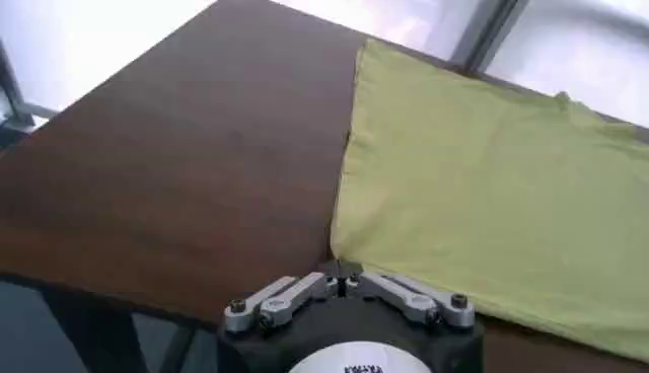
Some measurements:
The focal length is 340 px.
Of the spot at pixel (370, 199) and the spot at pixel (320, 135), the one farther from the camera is the spot at pixel (320, 135).
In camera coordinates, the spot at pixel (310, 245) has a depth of 26.0 centimeters.
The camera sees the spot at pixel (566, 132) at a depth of 50.9 centimeters.
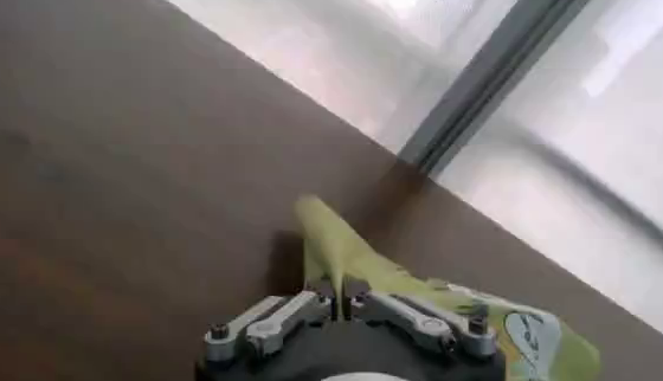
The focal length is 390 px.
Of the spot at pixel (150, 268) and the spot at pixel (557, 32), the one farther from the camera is the spot at pixel (557, 32).
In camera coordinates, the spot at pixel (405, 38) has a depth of 70.3 centimeters.
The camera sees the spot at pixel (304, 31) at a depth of 70.3 centimeters.
